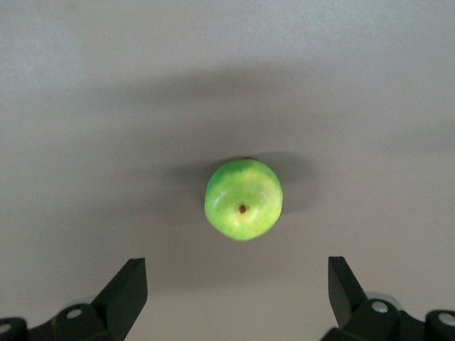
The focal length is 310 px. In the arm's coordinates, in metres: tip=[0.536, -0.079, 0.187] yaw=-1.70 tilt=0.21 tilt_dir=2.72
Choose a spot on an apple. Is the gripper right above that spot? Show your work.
Apple: at (244, 191)
Where the gripper would land: (256, 150)
Gap right in the image ≈ -0.008 m
Gap up in the image ≈ -0.021 m
Image right, in the arm's axes = (cos(yaw), sin(yaw)) = (cos(-1.70), sin(-1.70)) = (-0.129, -0.992)
Image up, in the arm's axes = (-sin(yaw), cos(yaw)) = (0.992, -0.129)
Move = gap right × image right + gap up × image up = -0.008 × (-0.129, -0.992) + (-0.021) × (0.992, -0.129) = (-0.020, 0.011) m
Goal = tip + move = (0.536, -0.079) + (-0.020, 0.011) = (0.516, -0.068) m
Length of the move = √((-0.020)² + 0.011²) = 0.023 m
Lined up (within 0.02 m)? 0.023 ≥ 0.02, so no
